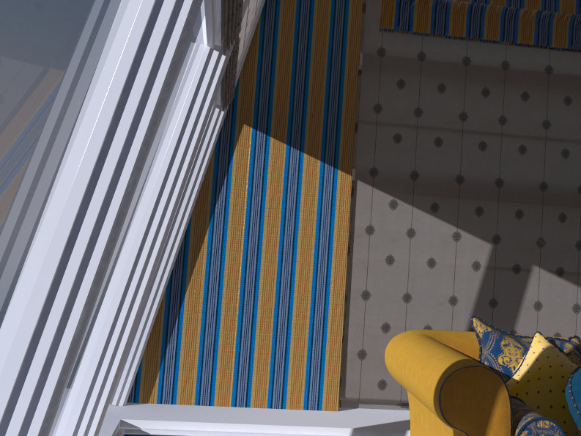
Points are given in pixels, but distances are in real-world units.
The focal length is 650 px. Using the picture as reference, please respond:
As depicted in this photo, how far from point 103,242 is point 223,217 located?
304 centimetres

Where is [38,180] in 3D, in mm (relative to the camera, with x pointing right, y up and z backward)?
(-8109, 1205, -20953)

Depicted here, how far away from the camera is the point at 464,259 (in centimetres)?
483

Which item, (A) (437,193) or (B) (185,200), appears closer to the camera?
(B) (185,200)

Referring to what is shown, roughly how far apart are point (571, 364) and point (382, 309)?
71.5 inches

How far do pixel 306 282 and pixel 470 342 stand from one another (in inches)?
58.4

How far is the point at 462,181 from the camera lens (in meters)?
4.85

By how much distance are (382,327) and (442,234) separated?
32.2 inches

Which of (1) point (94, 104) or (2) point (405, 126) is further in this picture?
(1) point (94, 104)

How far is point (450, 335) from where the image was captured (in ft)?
11.5

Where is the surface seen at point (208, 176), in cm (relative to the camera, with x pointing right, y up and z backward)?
(-58, 29, -461)

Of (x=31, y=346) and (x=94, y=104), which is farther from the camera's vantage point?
(x=94, y=104)

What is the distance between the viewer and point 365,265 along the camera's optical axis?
15.6ft

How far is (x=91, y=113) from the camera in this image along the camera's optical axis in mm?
5590

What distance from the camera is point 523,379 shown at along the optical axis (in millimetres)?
3013

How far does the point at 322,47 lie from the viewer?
4.73 metres

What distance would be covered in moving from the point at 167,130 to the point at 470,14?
13.2 ft

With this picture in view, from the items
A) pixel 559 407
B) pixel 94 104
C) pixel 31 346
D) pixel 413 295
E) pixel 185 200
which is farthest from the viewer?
pixel 94 104

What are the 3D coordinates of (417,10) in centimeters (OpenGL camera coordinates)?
(95, 154, -478)

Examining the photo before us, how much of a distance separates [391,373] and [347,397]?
137cm

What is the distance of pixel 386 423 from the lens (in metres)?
4.45

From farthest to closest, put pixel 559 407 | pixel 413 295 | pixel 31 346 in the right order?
pixel 413 295
pixel 559 407
pixel 31 346

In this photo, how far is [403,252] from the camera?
188 inches
